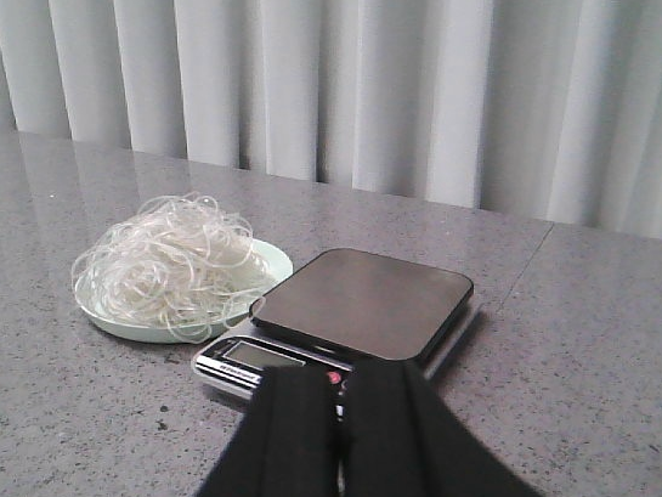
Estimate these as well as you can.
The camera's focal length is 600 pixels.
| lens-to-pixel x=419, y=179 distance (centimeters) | 82 |
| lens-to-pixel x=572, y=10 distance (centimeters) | 65 |
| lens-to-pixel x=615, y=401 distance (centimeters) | 41 |
